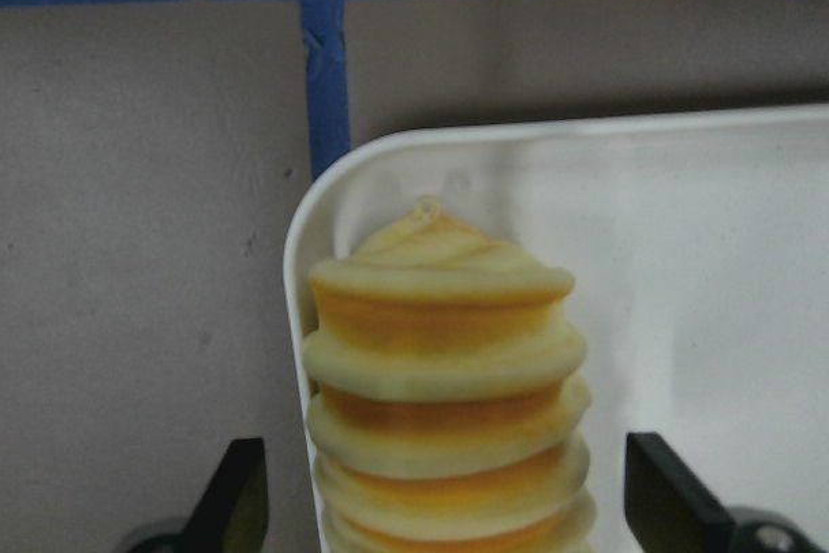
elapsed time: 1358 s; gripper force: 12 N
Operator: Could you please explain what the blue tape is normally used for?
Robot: It is normally used for marking off areas or masking surfaces.
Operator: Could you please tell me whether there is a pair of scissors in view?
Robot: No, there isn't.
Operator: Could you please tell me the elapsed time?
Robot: 1358 s
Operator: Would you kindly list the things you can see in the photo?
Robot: I can see a cream and orange ridged object that looks like a toy soft-serve swirl, a white tray, blue tape on a grey surface, and two dark gripper fingers.
